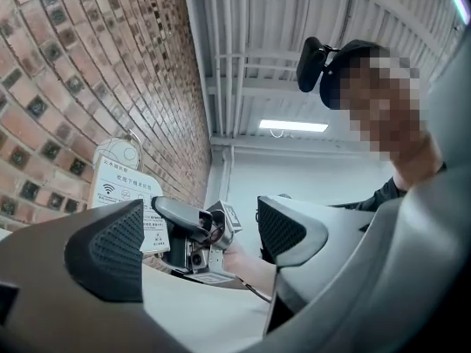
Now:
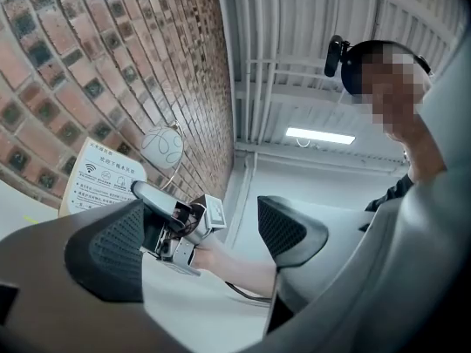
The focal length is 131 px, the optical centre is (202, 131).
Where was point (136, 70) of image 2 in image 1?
[82, 79]
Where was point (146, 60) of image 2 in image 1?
[94, 66]
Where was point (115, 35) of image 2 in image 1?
[56, 45]
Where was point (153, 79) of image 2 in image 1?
[103, 86]
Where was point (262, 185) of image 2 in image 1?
[241, 177]
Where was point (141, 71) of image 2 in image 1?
[88, 79]
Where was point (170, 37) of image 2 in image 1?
[122, 38]
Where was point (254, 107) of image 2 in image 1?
[226, 102]
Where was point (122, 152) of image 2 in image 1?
[77, 169]
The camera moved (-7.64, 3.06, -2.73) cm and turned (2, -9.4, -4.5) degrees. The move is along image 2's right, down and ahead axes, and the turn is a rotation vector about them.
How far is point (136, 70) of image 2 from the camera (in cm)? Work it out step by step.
Same point in image 1: (82, 79)
Lens distortion: too large to triangulate
Depth: about 38.1 cm
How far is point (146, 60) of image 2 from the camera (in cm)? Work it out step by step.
Same point in image 1: (94, 66)
Lens distortion: too large to triangulate
Depth: about 41.1 cm
